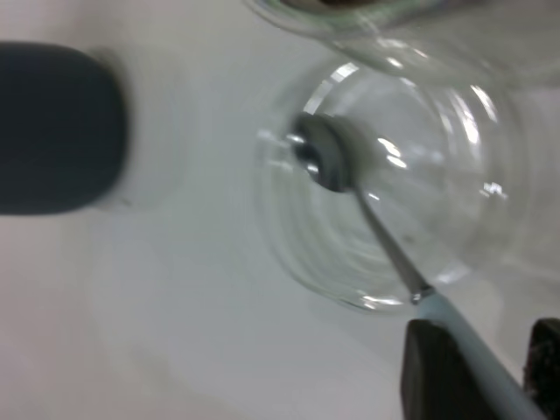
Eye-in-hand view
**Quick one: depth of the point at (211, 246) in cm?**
Around 24.4 centimeters.

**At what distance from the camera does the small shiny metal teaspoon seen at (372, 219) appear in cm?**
Around 18.1 centimeters.

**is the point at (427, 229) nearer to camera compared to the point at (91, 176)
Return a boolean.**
True

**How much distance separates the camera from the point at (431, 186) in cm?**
Around 16.5 centimeters.

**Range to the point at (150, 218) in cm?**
Around 27.8 centimeters.

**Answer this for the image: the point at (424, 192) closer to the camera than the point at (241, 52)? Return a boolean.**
True

